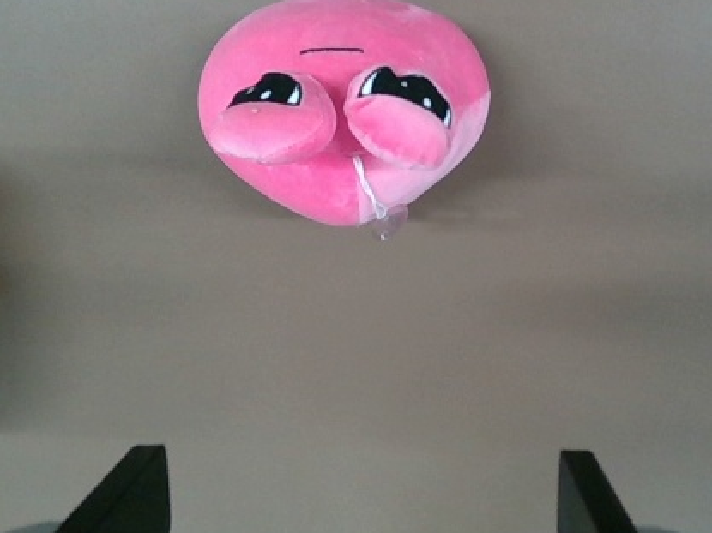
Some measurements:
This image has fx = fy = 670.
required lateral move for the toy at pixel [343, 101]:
Left
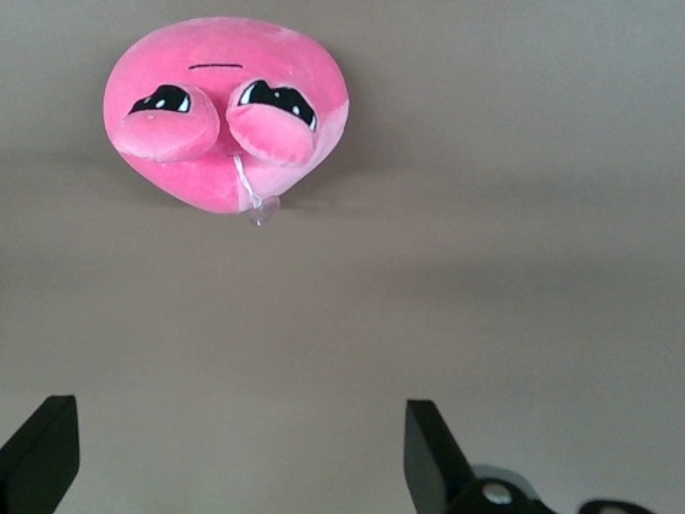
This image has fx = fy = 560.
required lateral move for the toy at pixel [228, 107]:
Left
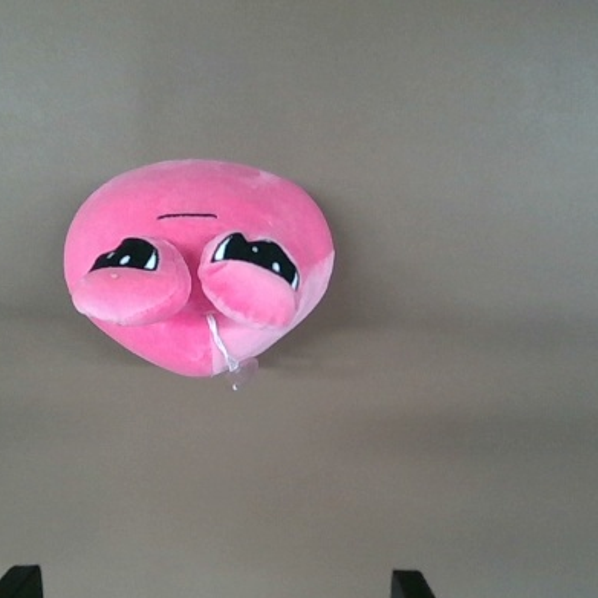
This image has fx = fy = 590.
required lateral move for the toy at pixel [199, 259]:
Left
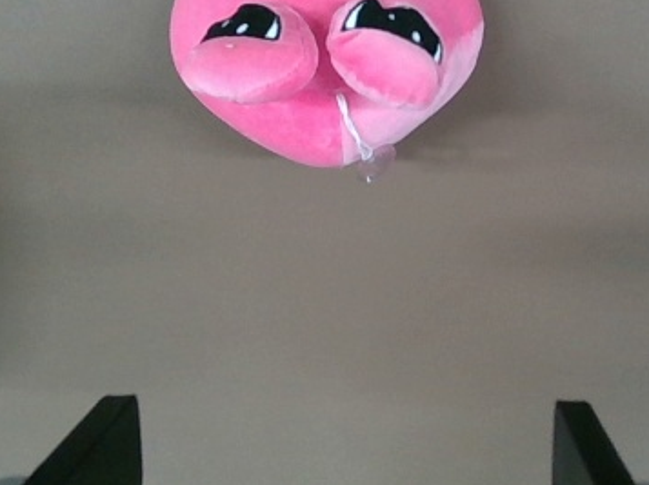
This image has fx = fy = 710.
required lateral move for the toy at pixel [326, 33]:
Left
